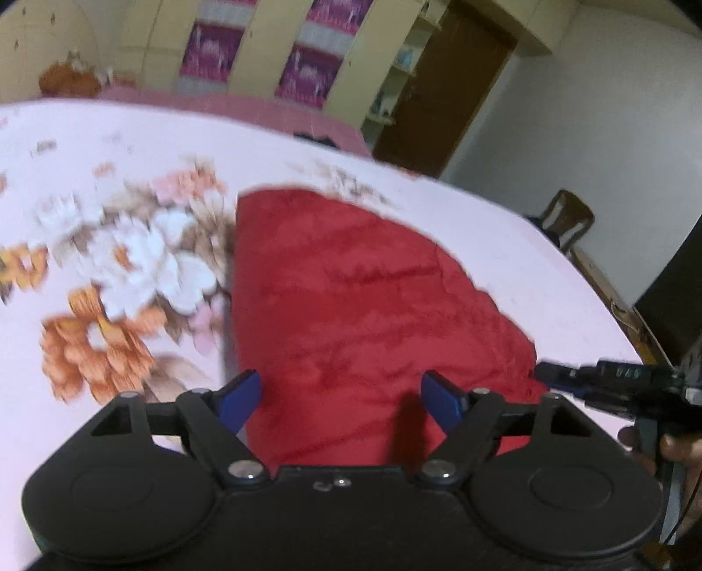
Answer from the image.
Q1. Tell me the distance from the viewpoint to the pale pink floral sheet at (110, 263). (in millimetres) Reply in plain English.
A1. The z-distance from the camera to the pale pink floral sheet at (110, 263) is 234 millimetres.

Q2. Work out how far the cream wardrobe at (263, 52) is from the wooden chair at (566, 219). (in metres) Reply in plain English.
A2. The cream wardrobe at (263, 52) and the wooden chair at (566, 219) sit about 2.516 metres from each other.

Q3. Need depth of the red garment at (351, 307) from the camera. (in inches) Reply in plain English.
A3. In this image, the depth of the red garment at (351, 307) is roughly 7.1 inches.

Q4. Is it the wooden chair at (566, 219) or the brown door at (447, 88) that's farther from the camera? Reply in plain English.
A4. Of the wooden chair at (566, 219) and the brown door at (447, 88), the more remote from the camera is the brown door.

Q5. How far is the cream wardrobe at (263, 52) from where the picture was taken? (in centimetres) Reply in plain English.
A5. Measured from the camera, the cream wardrobe at (263, 52) is 185.4 centimetres away.

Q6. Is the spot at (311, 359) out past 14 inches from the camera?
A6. no

